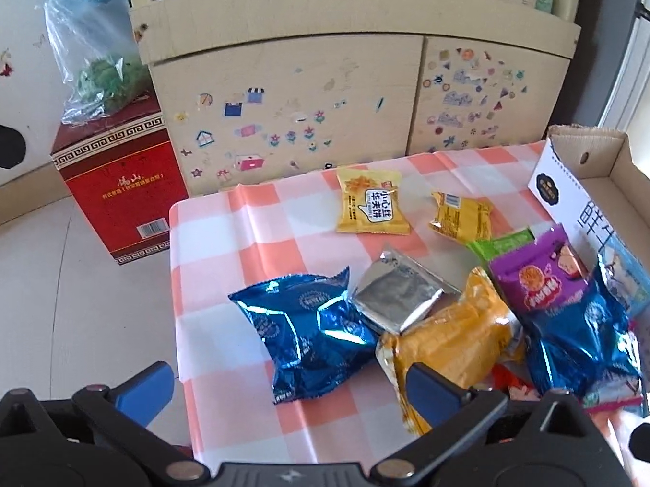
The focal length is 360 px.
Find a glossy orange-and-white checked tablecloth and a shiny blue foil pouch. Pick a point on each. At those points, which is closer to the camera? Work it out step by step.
Glossy orange-and-white checked tablecloth: pixel (237, 257), depth ≈ 31.0 cm
Shiny blue foil pouch: pixel (308, 337), depth ≈ 20.6 cm
Comparison: 20.6 < 31.0
Closer to the camera: shiny blue foil pouch
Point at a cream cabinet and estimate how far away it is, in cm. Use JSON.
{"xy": [294, 98], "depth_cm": 31.6}
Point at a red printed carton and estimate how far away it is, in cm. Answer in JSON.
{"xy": [121, 189], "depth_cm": 53.4}
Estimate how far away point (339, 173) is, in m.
0.356
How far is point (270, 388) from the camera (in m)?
0.239
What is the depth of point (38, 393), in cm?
52.2
